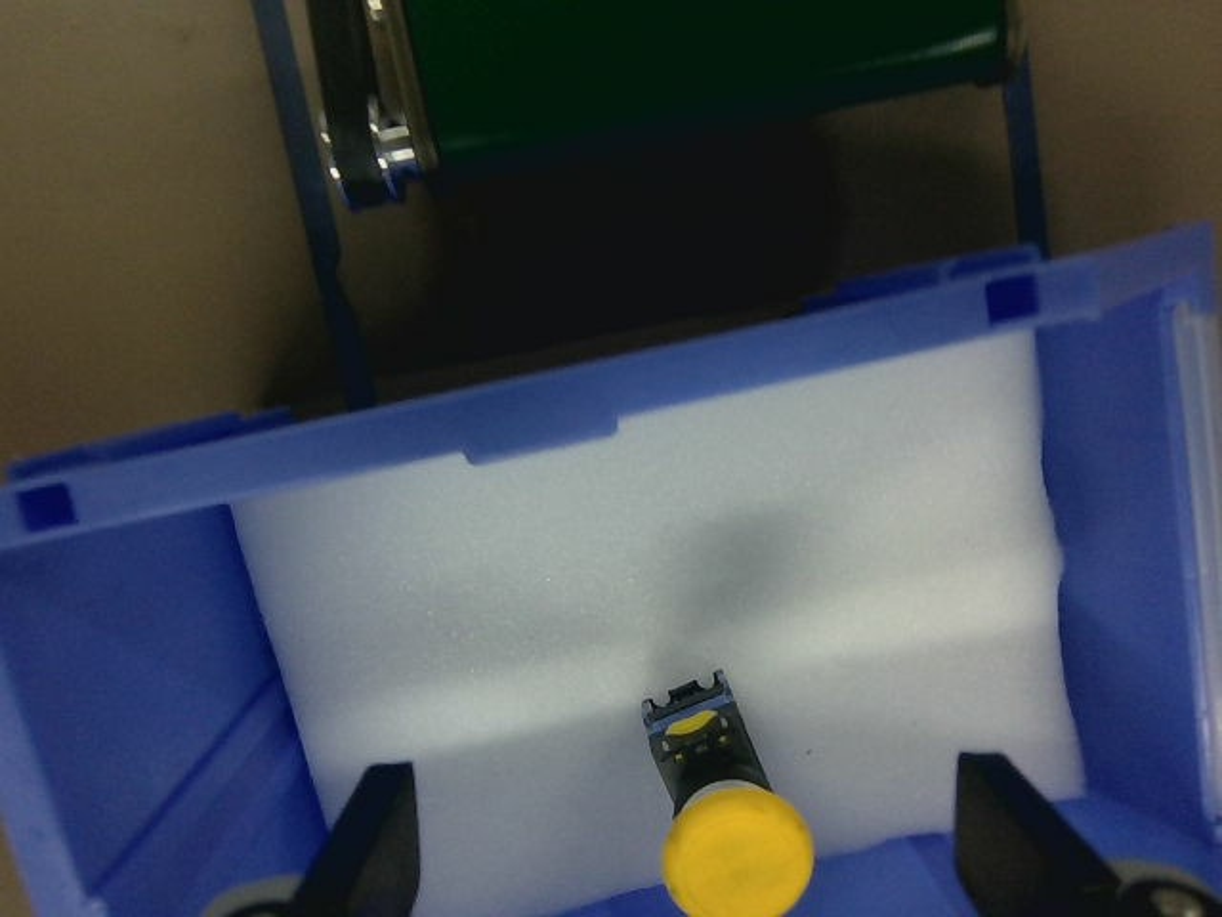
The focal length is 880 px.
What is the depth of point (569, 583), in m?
0.295
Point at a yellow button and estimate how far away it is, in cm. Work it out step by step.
Location: (739, 845)
Edges: (663, 852), (814, 852)
Size in pixels = 814 − 663 = 151 px
Physical size ≈ 4.0 cm
Distance from the camera = focal length × physical size ÷ size in pixels = 880 × 4.0 ÷ 151 = 23.3 cm
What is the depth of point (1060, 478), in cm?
28.9
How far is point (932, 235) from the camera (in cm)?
30.1
